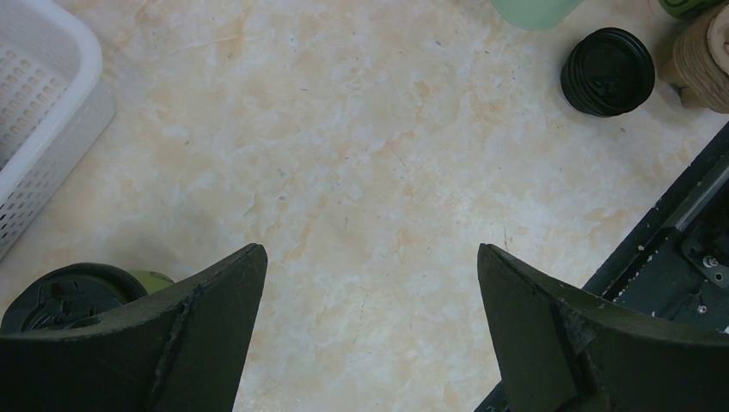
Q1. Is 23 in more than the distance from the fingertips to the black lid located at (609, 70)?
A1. yes

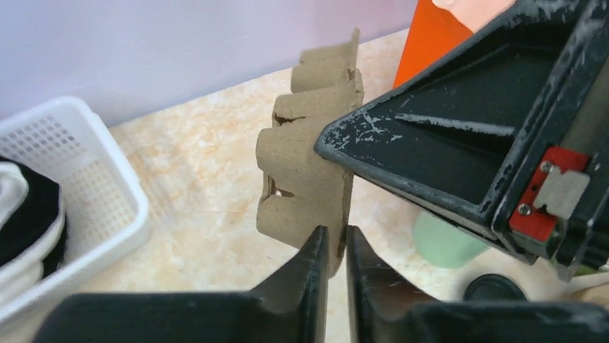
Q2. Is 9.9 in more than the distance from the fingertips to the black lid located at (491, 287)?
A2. no

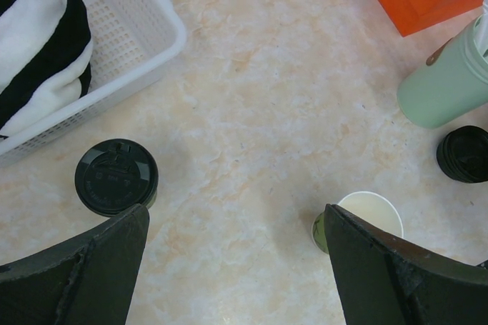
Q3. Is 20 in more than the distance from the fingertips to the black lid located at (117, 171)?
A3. yes

